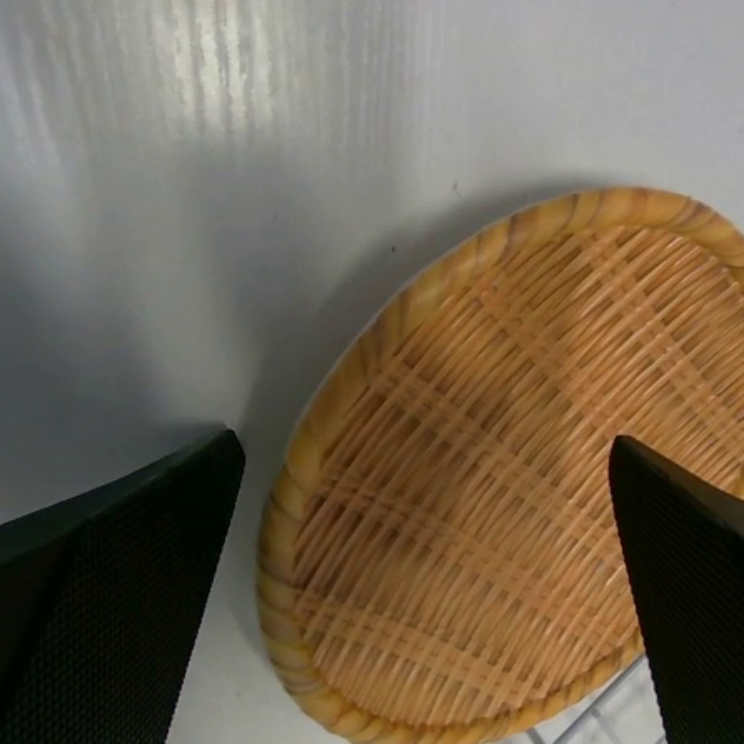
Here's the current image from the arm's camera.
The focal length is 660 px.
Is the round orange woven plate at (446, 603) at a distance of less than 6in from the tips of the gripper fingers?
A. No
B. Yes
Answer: B
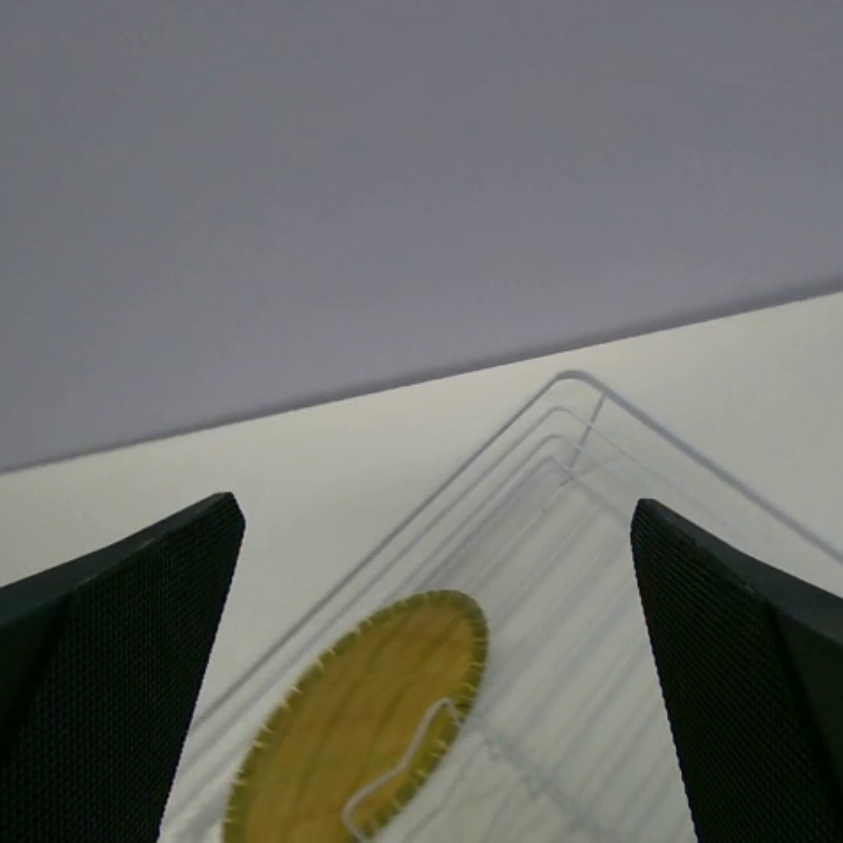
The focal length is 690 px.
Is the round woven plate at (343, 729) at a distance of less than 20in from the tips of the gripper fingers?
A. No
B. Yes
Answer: B
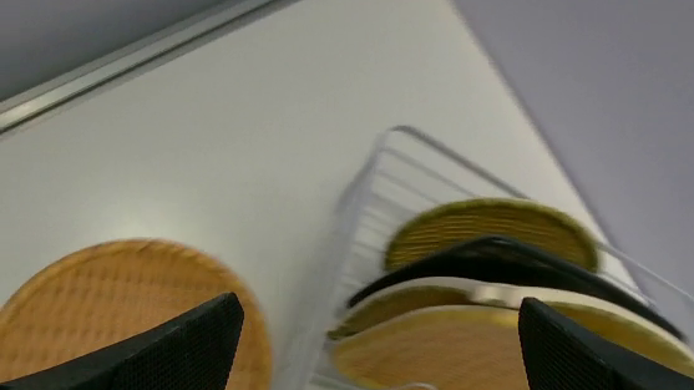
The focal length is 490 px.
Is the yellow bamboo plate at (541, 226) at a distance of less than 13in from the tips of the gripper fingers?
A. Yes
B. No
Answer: A
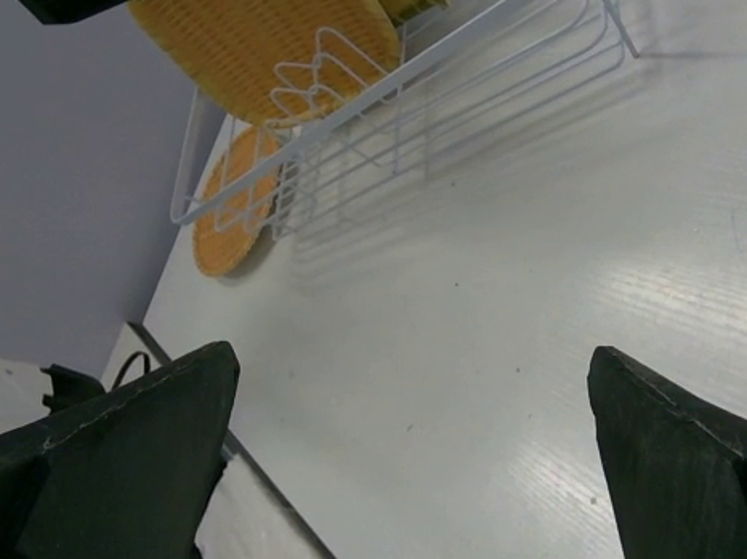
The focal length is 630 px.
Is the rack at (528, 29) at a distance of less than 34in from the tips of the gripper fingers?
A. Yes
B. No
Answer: A
